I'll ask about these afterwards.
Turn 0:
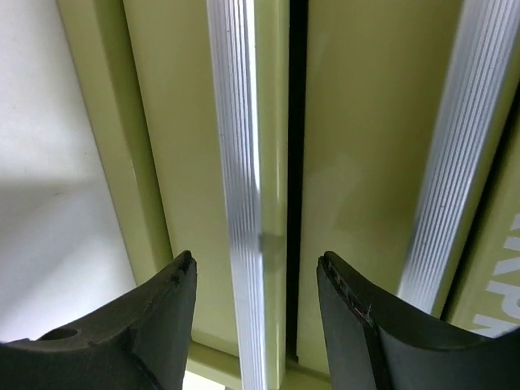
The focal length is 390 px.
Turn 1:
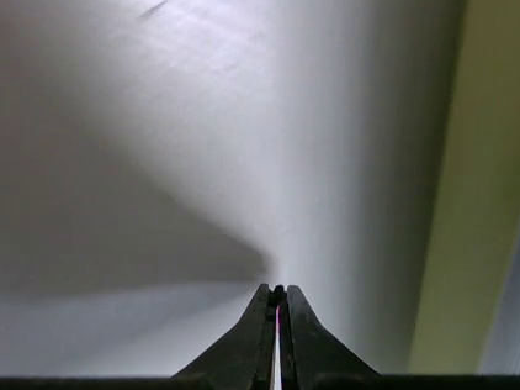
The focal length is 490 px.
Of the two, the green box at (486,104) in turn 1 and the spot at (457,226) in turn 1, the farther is the spot at (457,226) in turn 1.
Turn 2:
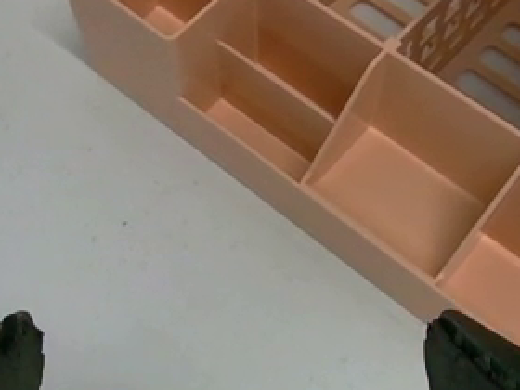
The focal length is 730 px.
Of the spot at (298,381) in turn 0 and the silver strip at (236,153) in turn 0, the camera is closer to the silver strip at (236,153) in turn 0.
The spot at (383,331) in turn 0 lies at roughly 0.071 m from the camera.
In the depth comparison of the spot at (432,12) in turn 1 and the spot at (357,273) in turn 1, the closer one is the spot at (432,12) in turn 1.
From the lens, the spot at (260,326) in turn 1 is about 0.104 m away.
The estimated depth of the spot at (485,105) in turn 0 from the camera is 0.097 m.
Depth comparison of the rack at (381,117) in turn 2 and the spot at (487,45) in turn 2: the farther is the spot at (487,45) in turn 2.
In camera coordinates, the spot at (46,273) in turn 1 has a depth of 0.125 m.
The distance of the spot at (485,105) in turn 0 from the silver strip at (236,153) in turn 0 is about 0.070 m.
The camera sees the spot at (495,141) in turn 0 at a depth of 0.103 m.
